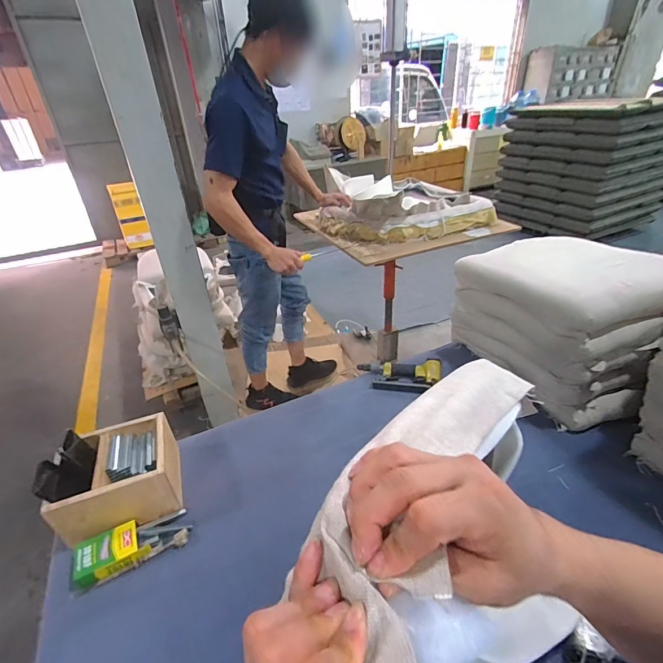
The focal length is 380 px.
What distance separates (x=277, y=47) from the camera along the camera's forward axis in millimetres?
1083

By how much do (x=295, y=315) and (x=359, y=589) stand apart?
1.50m

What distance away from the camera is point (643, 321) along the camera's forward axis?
2.824 feet

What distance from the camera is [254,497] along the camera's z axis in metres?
0.86

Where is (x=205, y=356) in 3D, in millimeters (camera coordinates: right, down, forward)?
(-498, 99, 1486)

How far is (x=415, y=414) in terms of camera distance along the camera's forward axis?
1.267ft

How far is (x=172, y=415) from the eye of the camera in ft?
6.93

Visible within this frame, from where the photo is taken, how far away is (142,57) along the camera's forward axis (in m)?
0.96

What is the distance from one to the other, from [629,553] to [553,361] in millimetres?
720

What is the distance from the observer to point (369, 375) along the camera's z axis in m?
1.16

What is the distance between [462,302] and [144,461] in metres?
0.96

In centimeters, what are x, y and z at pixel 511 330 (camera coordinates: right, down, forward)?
(48.8, -0.2, 102.2)

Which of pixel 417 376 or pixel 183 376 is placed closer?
pixel 417 376

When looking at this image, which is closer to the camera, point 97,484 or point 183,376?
point 97,484

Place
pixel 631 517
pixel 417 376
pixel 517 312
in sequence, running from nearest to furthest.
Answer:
pixel 631 517 < pixel 517 312 < pixel 417 376

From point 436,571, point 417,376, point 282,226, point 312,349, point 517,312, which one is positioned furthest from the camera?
point 312,349

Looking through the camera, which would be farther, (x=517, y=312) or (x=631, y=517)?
(x=517, y=312)

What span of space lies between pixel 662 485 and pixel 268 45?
1471mm

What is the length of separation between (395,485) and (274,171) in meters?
1.25

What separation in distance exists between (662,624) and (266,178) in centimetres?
128.8

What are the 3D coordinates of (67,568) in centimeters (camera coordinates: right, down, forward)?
(-50.1, 45.1, 71.6)

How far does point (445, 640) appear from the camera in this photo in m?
0.20

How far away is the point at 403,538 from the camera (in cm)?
21.2
